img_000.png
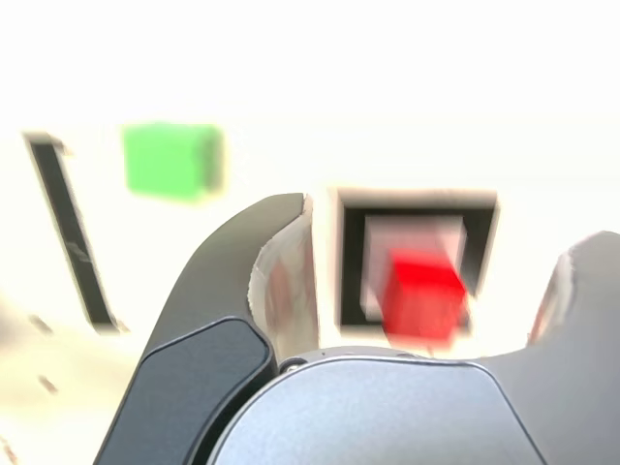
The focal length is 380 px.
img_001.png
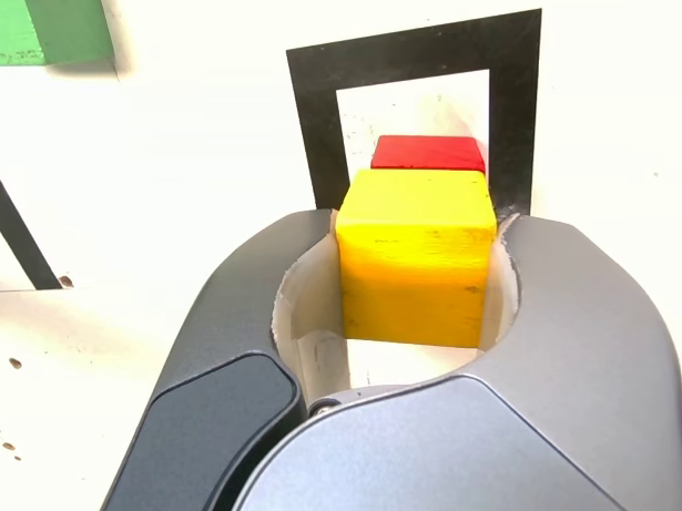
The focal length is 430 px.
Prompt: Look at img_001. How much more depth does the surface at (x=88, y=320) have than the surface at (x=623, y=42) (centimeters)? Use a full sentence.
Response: The depth gap between the surface at (x=623, y=42) and the farther surface at (x=88, y=320) is 12.0 cm.

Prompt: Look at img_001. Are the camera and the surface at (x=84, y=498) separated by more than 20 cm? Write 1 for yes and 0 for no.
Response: 1

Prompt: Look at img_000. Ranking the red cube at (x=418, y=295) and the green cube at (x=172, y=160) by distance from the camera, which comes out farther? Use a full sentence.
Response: Checking the red cube at (x=418, y=295) against the green cube at (x=172, y=160), the farther from the camera turns out to be the red cube.

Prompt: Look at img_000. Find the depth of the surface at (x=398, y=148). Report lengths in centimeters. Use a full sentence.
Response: From the lens, the surface at (x=398, y=148) is about 21.0 cm away.

